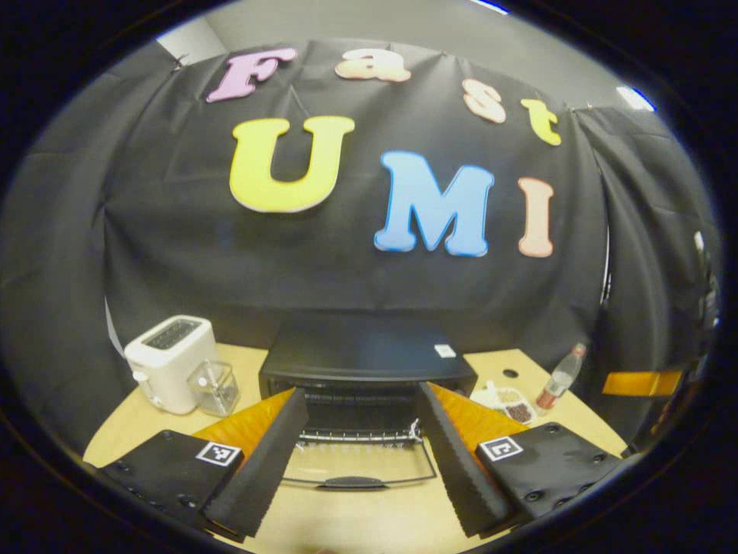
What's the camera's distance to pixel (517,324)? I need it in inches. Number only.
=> 30.2
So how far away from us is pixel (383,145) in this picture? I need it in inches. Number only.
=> 23.2
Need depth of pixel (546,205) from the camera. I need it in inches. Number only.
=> 26.8
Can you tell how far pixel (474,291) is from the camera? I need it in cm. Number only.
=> 70.9
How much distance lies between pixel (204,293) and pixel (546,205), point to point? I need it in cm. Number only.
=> 118.2
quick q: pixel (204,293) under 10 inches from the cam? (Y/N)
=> N.
